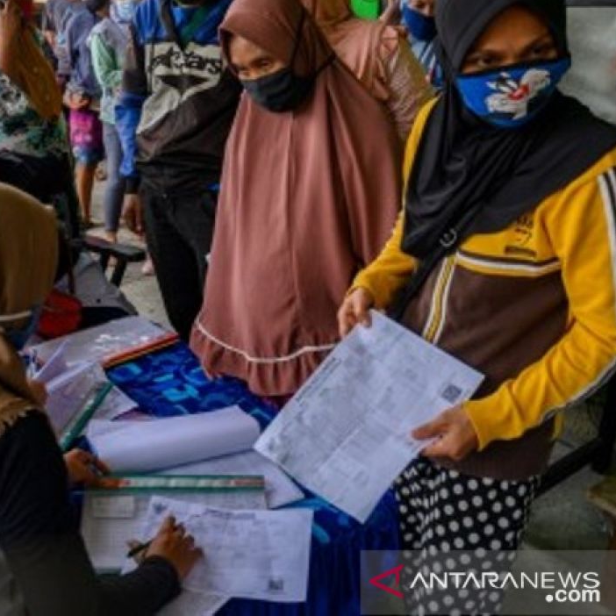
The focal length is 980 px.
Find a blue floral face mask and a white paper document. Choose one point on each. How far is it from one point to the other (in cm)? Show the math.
Blue floral face mask: at (512, 91), depth: about 134.6 cm
White paper document: at (365, 413), depth: about 146.5 cm
Gap across the image: about 49.5 cm
Depth gap = 146.5 - 134.6 = 11.9 cm
Straight-line distance = sqrt(gap across the image^2 + depth gap^2) = sqrt(49.5^2 + 11.9^2) = 50.9 cm
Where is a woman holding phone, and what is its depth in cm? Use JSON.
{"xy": [11, 72], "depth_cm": 295.6}
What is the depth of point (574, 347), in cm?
133.2
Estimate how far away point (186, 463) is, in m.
1.606
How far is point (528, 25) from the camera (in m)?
1.337
